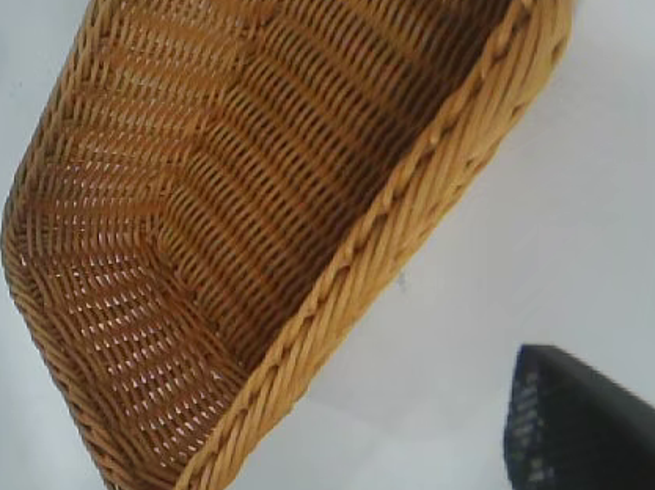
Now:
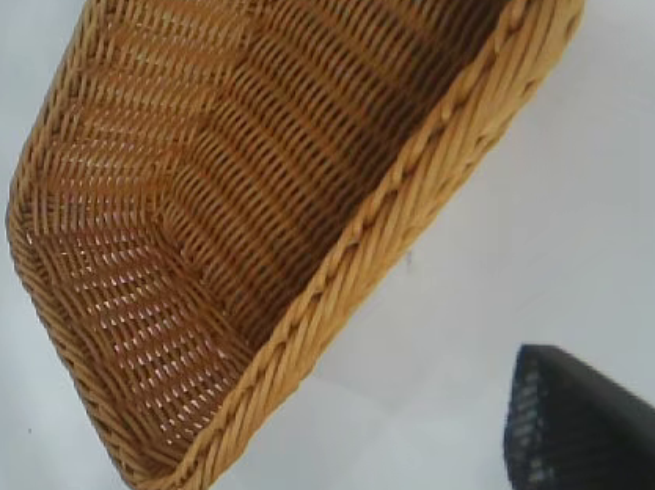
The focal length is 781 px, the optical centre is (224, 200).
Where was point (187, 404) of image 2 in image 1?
[181, 426]
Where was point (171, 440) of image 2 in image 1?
[165, 463]
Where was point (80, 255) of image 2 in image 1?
[74, 276]
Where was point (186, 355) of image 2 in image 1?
[179, 377]
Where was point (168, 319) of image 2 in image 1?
[162, 341]
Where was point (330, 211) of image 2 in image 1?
[323, 233]
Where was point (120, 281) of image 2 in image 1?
[114, 303]
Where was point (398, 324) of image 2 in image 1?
[391, 345]
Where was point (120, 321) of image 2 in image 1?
[113, 343]
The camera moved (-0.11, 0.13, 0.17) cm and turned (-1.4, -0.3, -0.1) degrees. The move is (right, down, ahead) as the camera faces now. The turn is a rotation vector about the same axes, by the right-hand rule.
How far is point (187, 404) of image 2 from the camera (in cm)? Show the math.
In image 1: (181, 426)
Lens distortion: small
With the camera's turn undone = (181, 426) rotated by (1.4, 0.3, 0.1) degrees = (185, 405)
Shift in x = 185 - 187 = -2 px, too small to triangulate
Estimated depth ~ 35.3 cm
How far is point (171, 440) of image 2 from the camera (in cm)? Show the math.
In image 1: (165, 463)
Lens distortion: small
With the camera's turn undone = (165, 463) rotated by (1.4, 0.3, 0.1) degrees = (169, 442)
Shift in x = 169 - 171 = -2 px, too small to triangulate
Estimated depth ~ 33.1 cm
